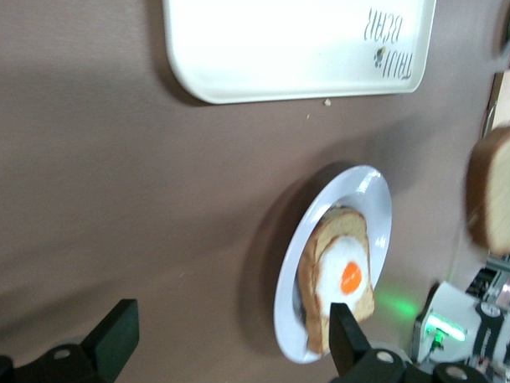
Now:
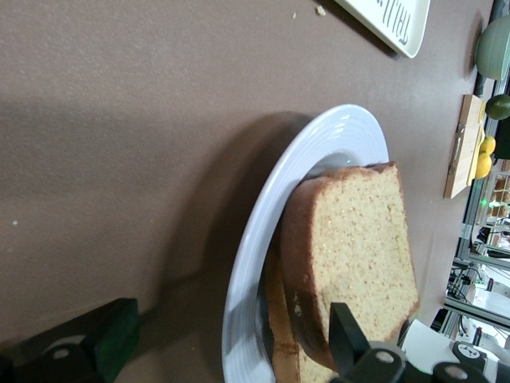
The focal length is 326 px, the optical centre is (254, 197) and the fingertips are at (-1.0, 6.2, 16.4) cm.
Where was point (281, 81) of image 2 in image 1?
[305, 159]
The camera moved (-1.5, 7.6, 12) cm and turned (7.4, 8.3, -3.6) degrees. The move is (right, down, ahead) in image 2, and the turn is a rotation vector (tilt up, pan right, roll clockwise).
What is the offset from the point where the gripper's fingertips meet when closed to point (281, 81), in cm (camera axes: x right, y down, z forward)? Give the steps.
Match in image 1: (305, 159)
Lens distortion: small
Corrected for the turn = (305, 159) rotated by (-7.4, -8.3, 3.6) degrees = (258, 203)
Disparity in y = 203 - 81 = 122 px
Pixels from centre = 203 - 197 = 6 px
Depth = (focal length * move down - pixels from centre * move ahead) / disparity = (326 * 7.6 - 6 * 12) / 122 = (2477.6 - 72) / 122 = 2405.6 / 122 = 19.7 cm
Right of the camera = (x - centre x) * depth / focal length = (281 - 254) * 19.7 / 326 = 1.6 cm
Down from the camera = (y - centre y) * depth / focal length = (81 - 197) * 19.7 / 326 = -7.0 cm
From the fingertips = (right, down, depth) - fingertips = (1.6, -7.0, 19.7) - (-1.0, 6.2, 16.4) = (2.6, -13.2, 3.3) cm
Would the fingertips close on that exact spot? no
